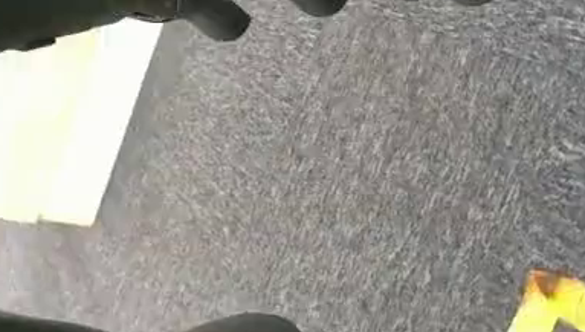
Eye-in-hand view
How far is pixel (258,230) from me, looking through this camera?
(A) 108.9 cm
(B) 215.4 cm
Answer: (A)
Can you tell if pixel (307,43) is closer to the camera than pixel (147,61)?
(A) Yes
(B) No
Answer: (A)
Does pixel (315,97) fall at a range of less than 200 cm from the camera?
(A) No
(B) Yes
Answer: (B)
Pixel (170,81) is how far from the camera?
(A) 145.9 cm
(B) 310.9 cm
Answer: (A)
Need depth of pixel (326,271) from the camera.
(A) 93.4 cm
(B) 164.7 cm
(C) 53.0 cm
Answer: (A)
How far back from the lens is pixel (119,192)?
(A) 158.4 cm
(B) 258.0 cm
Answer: (A)
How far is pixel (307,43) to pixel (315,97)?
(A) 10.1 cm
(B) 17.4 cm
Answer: (A)
